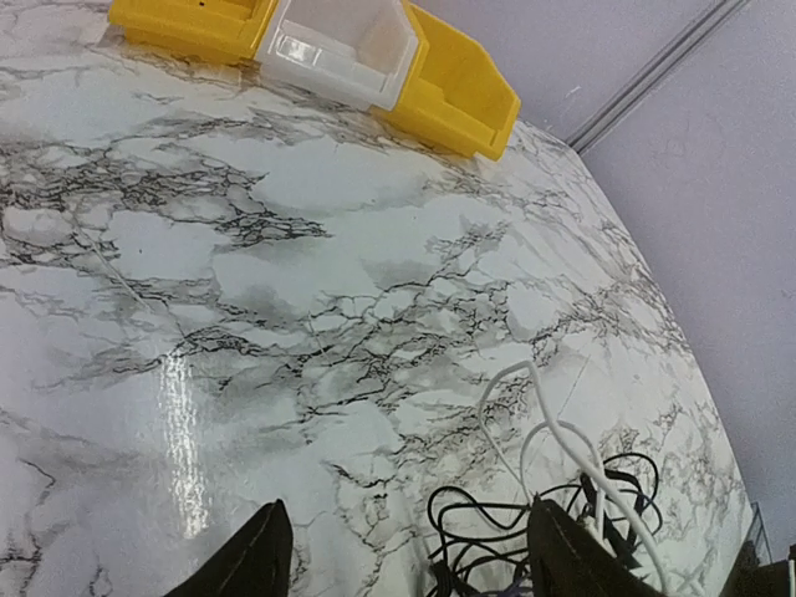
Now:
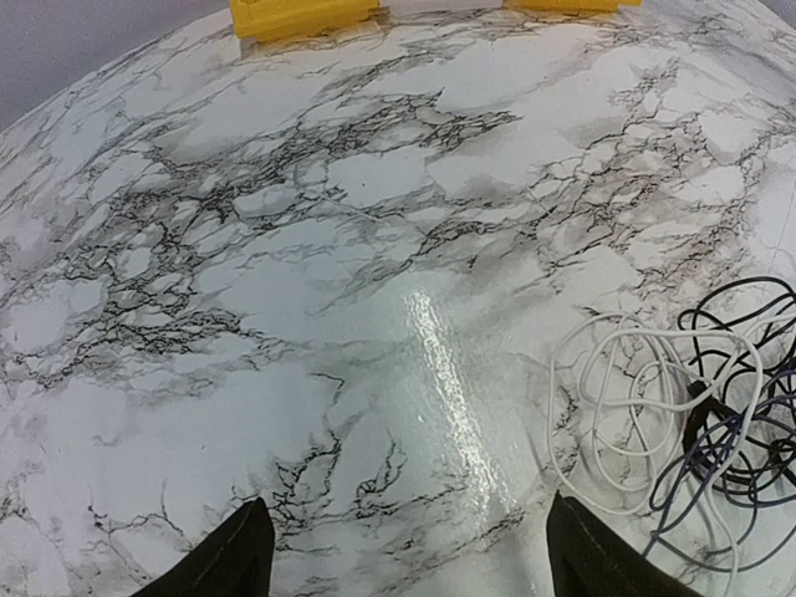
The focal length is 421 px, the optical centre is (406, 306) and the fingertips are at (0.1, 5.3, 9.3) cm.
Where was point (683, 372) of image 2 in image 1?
[427, 549]
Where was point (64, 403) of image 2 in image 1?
out of view
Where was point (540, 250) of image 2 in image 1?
[301, 391]
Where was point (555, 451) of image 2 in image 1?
out of view
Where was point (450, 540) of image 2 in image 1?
out of view
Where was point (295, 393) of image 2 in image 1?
[0, 477]
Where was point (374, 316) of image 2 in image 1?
[104, 414]
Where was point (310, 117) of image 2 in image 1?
[123, 147]
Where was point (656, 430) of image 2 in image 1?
out of view
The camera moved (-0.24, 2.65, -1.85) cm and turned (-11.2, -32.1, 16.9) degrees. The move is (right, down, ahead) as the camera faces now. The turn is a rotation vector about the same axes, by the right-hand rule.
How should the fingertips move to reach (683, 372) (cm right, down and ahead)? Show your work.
In image 1: (427, 549)
Lens distortion: too large to triangulate
Depth: about 16.7 cm
Right of the camera: about 13.1 cm
Down from the camera: about 3.1 cm
From the fingertips = (right, down, depth) - fingertips = (13.1, 3.1, 16.7) - (0.1, 5.3, 9.3) = (13.0, -2.2, 7.4) cm
Between the fingers? no
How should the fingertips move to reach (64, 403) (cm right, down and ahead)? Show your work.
In image 1: out of view, so can't triangulate
Depth: about 18.6 cm
Right of the camera: about -20.1 cm
Down from the camera: about 5.7 cm
From the fingertips = (right, down, depth) - fingertips = (-20.1, 5.7, 18.6) - (0.1, 5.3, 9.3) = (-20.2, 0.4, 9.3) cm
Between the fingers? no
